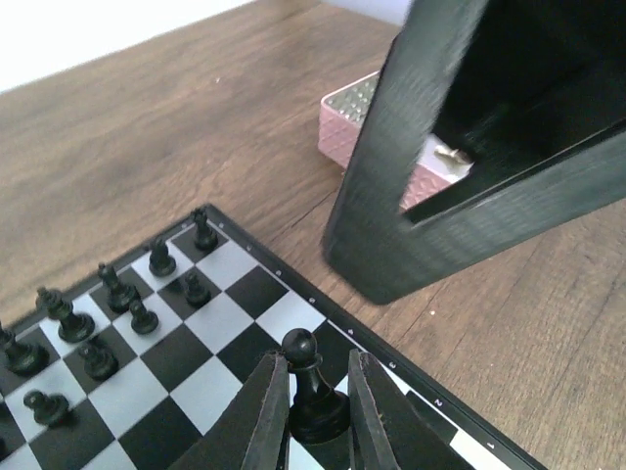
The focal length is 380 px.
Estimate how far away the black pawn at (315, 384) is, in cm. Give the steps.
Actual size ≈ 2.4 cm
Edges: (310, 332), (322, 441)
Apparent size = √((322 - 310)² + (441 - 332)²) = 110 px
Depth = focal length · actual size / apparent size = 380 · 2.4 / 110 = 8.3 cm
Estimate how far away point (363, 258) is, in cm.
6.8
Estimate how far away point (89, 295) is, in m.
0.250
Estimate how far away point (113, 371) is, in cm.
21.7
